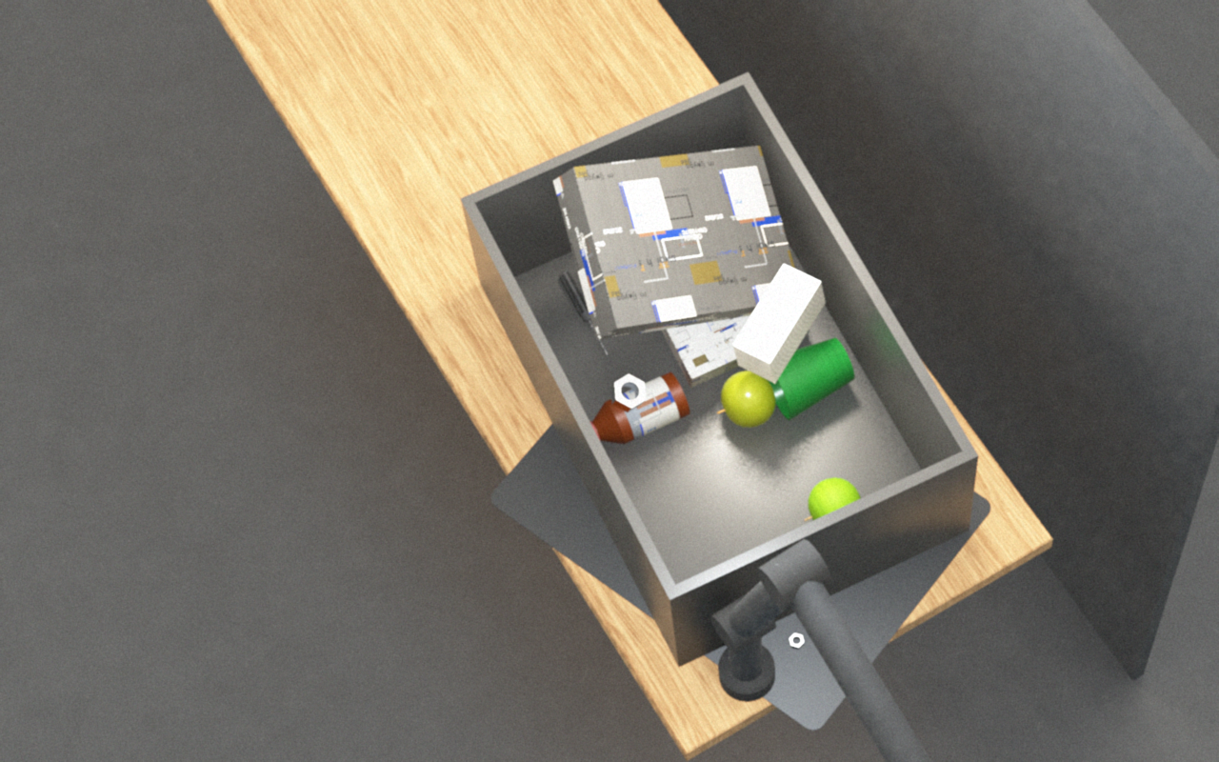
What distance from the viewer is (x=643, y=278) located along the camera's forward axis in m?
3.236

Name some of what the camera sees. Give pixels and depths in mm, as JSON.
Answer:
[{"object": "box", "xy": [673, 238], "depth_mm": 3275}, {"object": "cup", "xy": [811, 376], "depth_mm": 3321}]

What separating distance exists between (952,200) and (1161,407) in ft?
1.579

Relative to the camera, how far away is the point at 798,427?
3.372 m

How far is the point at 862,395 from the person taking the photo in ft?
11.109

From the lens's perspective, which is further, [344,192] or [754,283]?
[344,192]

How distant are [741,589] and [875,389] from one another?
39.7 cm

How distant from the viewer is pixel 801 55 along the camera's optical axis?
3953 mm

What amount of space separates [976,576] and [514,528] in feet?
3.652

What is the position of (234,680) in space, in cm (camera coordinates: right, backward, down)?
(-58.1, -412.4, 46.4)

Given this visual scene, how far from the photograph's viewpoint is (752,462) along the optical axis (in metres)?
3.355

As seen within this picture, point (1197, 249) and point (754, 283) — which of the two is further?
point (754, 283)

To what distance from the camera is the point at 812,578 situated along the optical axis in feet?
8.817

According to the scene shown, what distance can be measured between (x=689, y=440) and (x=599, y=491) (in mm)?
186

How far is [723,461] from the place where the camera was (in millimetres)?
3358

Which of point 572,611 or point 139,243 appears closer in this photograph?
point 572,611

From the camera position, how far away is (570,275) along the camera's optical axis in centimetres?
348.3

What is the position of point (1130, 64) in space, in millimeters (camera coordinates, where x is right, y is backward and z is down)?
(576, -2939, -350)
